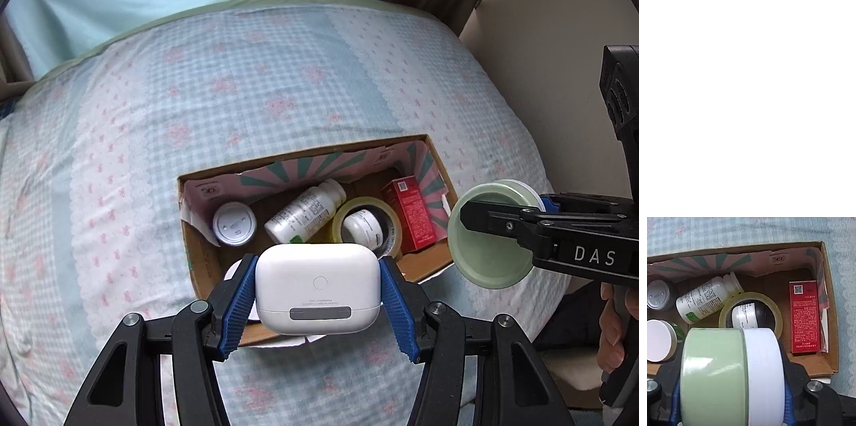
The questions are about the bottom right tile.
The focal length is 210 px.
Prompt: The white pill bottle at (709, 300): how long?
Response: 105 mm or so.

Prompt: Looking at the white pill bottle at (709, 300), how wide is it?
Response: roughly 48 mm

Prompt: Out of the small dark bottle at (747, 316) and the round jar at (729, 387), which is closer in?
Response: Should be the round jar.

Prompt: Camera-to-white pill bottle at (709, 300) range?
Response: Looks like 319 mm.

Prompt: Which is the far one, the grey cap at (658, 294) or the red carton at (805, 320)?
Response: The grey cap, by depth.

